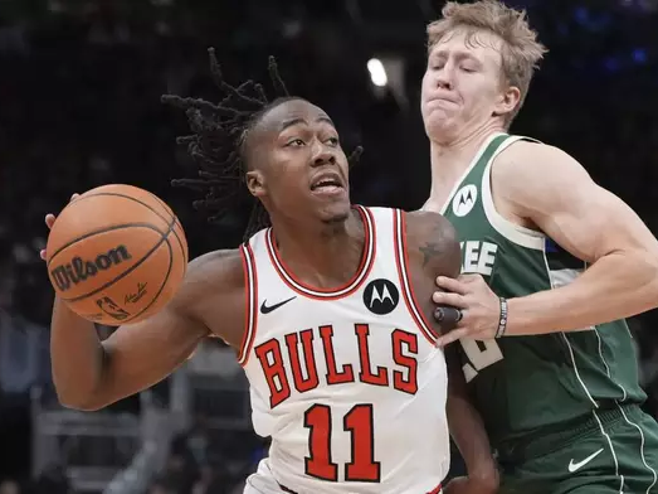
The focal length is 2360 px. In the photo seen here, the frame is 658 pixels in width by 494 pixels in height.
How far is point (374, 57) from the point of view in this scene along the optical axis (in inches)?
1052

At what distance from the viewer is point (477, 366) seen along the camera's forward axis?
7103 mm

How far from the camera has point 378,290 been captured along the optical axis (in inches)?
257

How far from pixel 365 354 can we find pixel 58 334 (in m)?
0.86

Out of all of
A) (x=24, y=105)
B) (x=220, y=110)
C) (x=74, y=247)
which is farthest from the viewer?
(x=24, y=105)

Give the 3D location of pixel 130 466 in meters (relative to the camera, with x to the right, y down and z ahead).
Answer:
(-1.88, 2.07, 22.24)

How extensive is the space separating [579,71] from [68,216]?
22568 millimetres

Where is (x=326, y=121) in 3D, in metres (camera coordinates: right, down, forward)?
(-0.01, -0.36, 6.74)

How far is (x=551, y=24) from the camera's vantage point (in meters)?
27.0

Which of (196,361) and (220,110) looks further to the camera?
(196,361)

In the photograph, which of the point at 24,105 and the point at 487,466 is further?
the point at 24,105

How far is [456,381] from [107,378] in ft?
3.63

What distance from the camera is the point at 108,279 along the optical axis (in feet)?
19.7

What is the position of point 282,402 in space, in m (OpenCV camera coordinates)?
(-0.13, 0.43, 6.52)

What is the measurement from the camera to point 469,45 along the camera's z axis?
766 cm

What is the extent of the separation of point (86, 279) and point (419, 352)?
3.29 ft

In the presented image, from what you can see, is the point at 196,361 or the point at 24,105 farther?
the point at 24,105

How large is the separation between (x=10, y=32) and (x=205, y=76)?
2326 millimetres

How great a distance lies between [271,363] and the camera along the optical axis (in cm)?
649

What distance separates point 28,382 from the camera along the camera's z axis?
23.4 m

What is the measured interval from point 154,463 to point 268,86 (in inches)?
244

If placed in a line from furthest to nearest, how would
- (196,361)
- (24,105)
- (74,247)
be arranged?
(24,105)
(196,361)
(74,247)

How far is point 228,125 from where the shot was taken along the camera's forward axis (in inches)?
290
